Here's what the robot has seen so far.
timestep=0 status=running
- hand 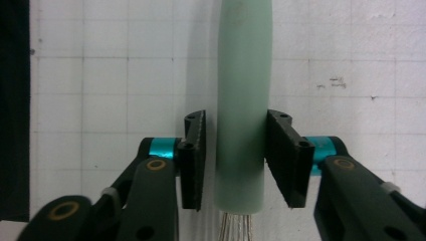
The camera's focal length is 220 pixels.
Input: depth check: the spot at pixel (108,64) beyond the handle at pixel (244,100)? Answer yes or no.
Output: Yes
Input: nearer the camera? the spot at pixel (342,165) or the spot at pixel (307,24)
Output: The spot at pixel (342,165)
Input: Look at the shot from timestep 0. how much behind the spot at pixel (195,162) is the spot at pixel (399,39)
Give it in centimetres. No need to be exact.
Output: 5cm
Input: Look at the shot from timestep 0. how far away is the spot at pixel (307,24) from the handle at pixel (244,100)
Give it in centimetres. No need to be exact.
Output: 7cm
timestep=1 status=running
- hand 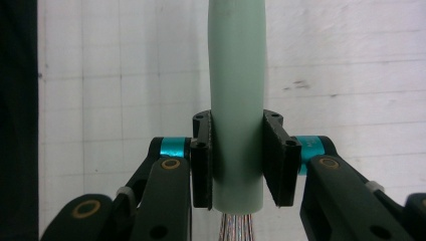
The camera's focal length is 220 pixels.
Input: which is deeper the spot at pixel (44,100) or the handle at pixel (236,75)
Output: The spot at pixel (44,100)
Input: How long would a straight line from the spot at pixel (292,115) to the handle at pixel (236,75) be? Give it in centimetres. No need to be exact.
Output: 7cm
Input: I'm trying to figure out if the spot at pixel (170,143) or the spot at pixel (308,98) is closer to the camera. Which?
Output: The spot at pixel (170,143)
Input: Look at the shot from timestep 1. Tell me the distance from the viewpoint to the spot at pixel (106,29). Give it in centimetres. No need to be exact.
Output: 14cm
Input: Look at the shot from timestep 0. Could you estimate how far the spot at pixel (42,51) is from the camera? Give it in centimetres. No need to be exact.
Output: 11cm
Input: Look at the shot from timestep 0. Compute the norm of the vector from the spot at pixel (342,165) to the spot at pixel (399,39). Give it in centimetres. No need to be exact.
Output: 10cm
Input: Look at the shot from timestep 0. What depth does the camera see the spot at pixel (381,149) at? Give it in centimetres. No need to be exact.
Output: 12cm
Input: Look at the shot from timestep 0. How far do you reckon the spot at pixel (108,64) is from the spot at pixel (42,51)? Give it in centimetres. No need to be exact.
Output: 3cm
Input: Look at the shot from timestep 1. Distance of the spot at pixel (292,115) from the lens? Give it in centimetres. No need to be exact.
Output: 13cm
